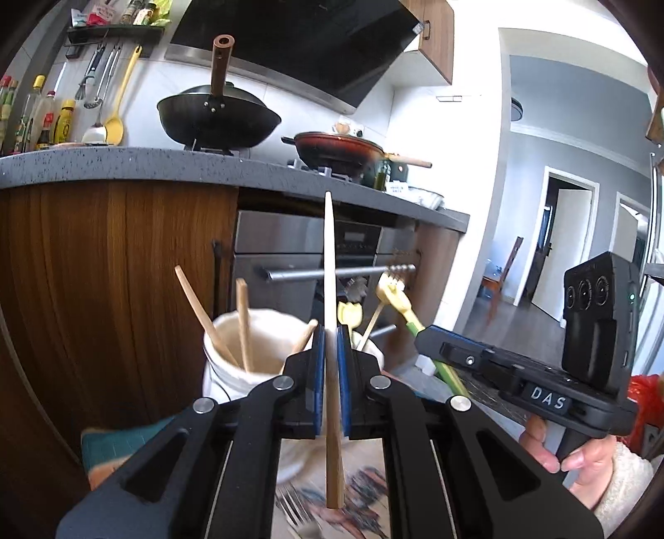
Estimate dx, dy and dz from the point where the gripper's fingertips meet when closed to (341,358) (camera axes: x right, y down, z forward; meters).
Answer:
(0.005, -0.002, -0.036)

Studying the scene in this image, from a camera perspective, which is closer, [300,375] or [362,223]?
[300,375]

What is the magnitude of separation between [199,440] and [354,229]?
57.4 cm

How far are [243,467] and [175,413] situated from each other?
558 mm

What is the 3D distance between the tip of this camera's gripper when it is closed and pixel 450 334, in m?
0.081

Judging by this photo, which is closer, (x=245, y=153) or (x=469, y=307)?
(x=245, y=153)

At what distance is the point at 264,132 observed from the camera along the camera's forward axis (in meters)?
0.602

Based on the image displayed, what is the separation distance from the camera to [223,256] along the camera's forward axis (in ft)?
1.331

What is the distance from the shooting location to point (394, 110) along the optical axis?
1.274 m

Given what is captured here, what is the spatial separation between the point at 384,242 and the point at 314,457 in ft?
1.897

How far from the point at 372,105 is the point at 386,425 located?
1504 millimetres

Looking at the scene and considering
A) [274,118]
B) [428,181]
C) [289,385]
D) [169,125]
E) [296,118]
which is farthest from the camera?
[428,181]

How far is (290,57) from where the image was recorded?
71.7cm

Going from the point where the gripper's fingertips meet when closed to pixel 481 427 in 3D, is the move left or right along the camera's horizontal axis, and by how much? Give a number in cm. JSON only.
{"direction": "right", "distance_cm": 4.3}

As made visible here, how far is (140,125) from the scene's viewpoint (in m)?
0.574

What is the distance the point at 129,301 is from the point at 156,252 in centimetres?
9.5

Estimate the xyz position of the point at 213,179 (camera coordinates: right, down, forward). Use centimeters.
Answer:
(-16.5, -13.3, 32.3)

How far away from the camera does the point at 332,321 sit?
12.9 cm

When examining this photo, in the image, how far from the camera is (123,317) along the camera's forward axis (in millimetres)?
310

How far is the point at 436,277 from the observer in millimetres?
1038

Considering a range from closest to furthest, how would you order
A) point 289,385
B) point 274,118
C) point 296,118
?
point 289,385
point 274,118
point 296,118

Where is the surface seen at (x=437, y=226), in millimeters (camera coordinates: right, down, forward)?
(406, -172, 887)

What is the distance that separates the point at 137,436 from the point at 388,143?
1662 millimetres

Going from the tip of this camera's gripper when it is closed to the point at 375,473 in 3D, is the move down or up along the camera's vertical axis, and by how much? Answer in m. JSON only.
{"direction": "down", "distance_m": 0.181}

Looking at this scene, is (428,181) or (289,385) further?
(428,181)

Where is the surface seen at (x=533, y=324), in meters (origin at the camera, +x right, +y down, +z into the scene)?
(2.488, 0.637, 2.331)

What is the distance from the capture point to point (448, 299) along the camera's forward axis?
114.9 cm
